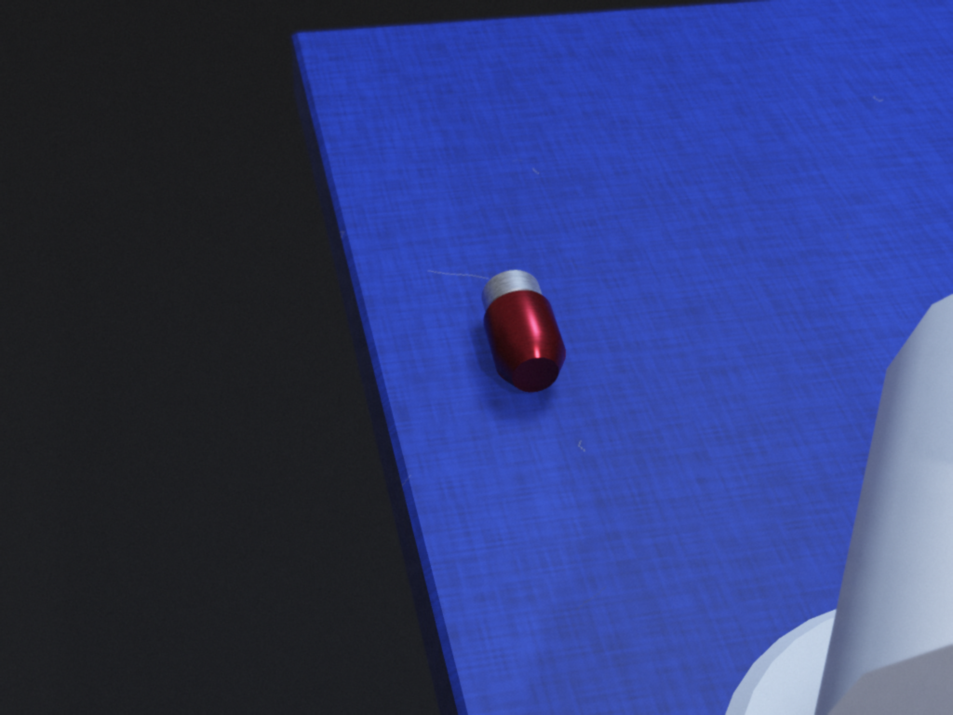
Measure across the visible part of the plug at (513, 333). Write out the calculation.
Real size ≈ 2.0 cm
Endpoints: (489, 342), (555, 320)
Apparent size = √((555 − 489)² + (342 − 320)²) = 70 px
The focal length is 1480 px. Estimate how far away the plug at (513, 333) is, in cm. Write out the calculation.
Depth = focal length × real size / apparent size = 1480 × 2.0 / 70 = 42.3 cm
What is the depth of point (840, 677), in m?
0.233
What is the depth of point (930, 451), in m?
0.252
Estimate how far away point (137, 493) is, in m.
1.489
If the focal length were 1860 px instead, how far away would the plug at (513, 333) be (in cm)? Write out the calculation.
Depth = focal length × real size / apparent size = 1860 × 2.0 / 70 = 53.1 cm
